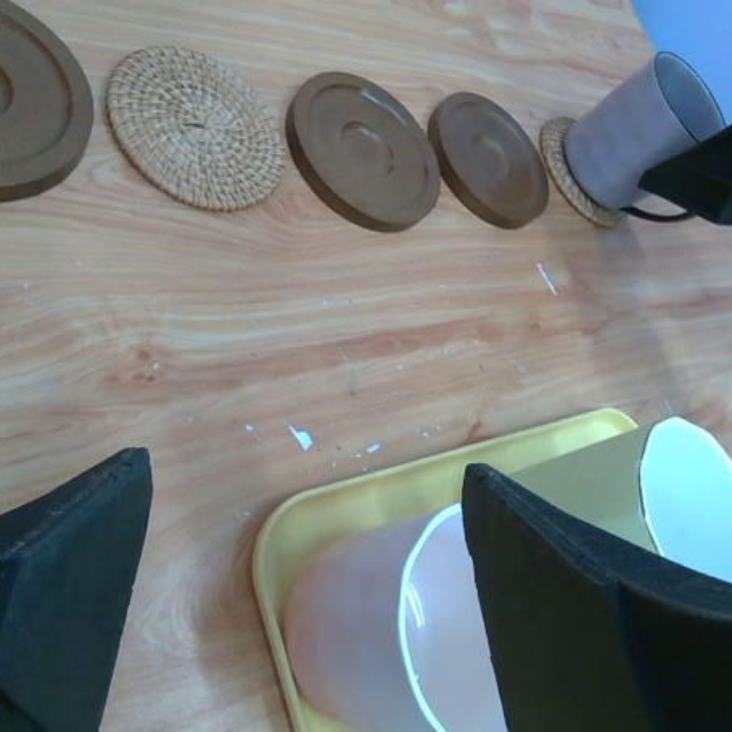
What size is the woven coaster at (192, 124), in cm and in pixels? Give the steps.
True size ≈ 10.0 cm
Opposite edges: (125, 58), (265, 198)
Size in the image = √((265 - 125)² + (198 - 58)²) = 198 px
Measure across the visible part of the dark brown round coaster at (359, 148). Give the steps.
True size ≈ 10.6 cm
Opposite edges: (300, 91), (424, 215)
Size in the image = √((424 - 300)² + (215 - 91)²) = 175 px
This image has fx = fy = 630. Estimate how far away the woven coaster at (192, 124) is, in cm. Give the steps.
Depth = focal length × true size / size in the image = 630 × 10.0 / 198 = 31.8 cm
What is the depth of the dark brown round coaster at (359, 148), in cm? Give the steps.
Depth = focal length × true size / size in the image = 630 × 10.6 / 175 = 38.2 cm
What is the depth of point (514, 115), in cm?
50.8
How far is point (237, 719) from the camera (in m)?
0.248
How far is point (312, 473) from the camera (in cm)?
30.3
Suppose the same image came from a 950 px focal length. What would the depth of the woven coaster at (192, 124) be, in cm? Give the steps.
Depth = focal length × true size / size in the image = 950 × 10.0 / 198 = 48.0 cm
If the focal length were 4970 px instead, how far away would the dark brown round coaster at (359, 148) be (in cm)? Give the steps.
Depth = focal length × true size / size in the image = 4970 × 10.6 / 175 = 301.0 cm
